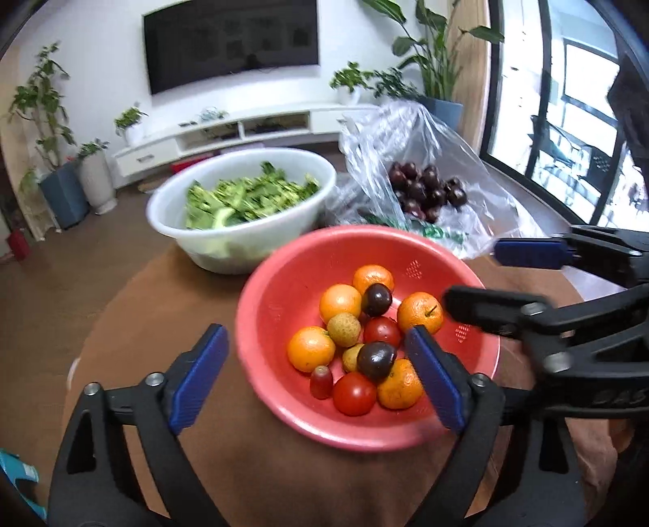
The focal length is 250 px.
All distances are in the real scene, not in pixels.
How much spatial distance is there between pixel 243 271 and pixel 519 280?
1.144 ft

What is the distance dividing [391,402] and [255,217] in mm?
224

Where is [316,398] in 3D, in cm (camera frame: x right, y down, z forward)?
(-0.1, 10.0, 16.3)

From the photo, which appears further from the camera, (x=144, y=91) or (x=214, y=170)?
(x=144, y=91)

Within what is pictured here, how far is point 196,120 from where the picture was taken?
1.583 m

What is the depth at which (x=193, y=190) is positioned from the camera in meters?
0.328

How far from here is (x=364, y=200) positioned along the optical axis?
0.276 meters

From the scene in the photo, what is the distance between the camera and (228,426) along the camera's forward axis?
15.3 cm

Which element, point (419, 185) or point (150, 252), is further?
point (150, 252)

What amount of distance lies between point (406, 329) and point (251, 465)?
157mm

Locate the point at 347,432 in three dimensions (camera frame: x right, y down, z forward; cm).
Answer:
(1.6, 9.0, 10.8)

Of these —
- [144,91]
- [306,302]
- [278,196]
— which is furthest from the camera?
[144,91]

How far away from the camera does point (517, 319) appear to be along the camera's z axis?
0.228ft

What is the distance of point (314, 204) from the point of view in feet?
0.748

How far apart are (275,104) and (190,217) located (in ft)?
6.130

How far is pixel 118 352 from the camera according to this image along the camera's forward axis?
19.2cm

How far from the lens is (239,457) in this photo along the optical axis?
0.134 metres

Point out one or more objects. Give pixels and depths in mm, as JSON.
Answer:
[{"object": "red bowl", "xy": [280, 312], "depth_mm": 201}]
